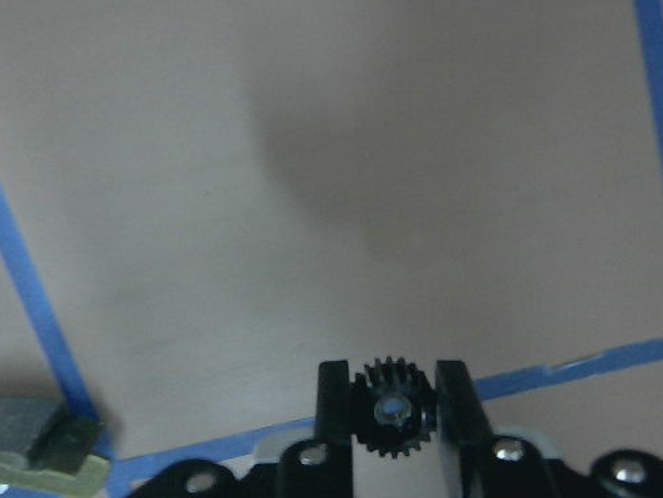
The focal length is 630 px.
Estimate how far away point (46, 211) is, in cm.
21.1
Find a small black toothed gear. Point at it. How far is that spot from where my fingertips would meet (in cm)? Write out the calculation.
Where the fingertips would meet: at (391, 399), depth ≈ 16.0 cm
Small black toothed gear: at (391, 396), depth ≈ 15.3 cm
Ahead = object depth - fingertip depth = 15.3 - 16.0 = -0.7 cm
Right of the fingertips ≈ -0.1 cm
Down from the fingertips ≈ -0.3 cm
Total distance = sqrt(ahead^2 + right^2 + down^2) = sqrt((-0.7)^2 + (-0.1)^2 + (-0.3)^2) = 0.8 cm
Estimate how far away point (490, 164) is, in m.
0.213
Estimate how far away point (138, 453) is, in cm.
23.3
